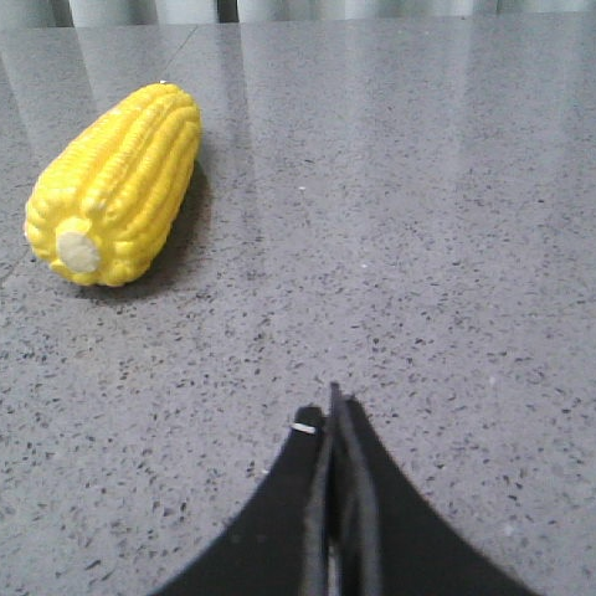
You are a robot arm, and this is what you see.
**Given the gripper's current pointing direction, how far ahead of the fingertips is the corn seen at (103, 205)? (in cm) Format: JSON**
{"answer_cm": 11.5}

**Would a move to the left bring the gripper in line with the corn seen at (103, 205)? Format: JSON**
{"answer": true}

